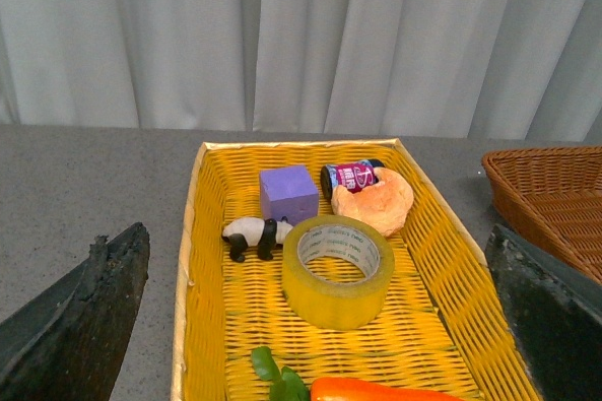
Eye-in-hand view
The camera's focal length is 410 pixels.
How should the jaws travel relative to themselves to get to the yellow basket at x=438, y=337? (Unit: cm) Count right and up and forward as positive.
(14.2, -26.4, 16.7)
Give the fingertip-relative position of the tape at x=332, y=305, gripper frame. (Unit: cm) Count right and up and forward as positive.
(4.0, -22.4, 17.2)
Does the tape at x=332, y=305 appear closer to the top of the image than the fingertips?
no
